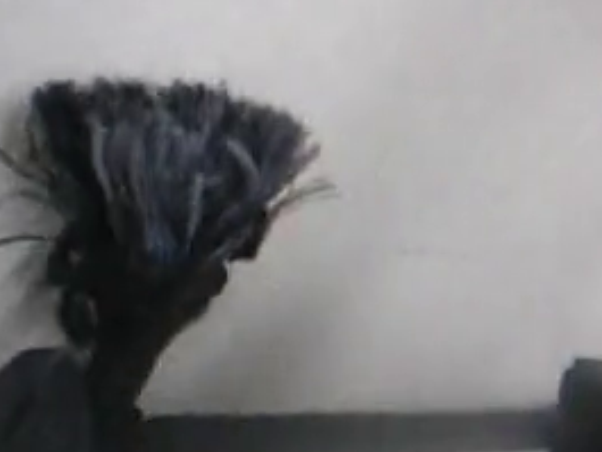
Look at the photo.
The point at x=135, y=419 has a depth from the camera of 16.7 centimetres.
The camera sees the point at x=360, y=98 at a depth of 18.0 centimetres.
Between the point at x=323, y=289 and the point at x=89, y=180, the nearer to the camera turns out to be the point at x=89, y=180.
Measured from the camera, the point at x=410, y=423 is 18.8 centimetres away.
From the viewpoint of this photo, the point at x=137, y=332 is 16.1 centimetres away.
The real-world distance between the point at x=89, y=180 and the point at x=135, y=419 is approximately 3.7 centimetres.
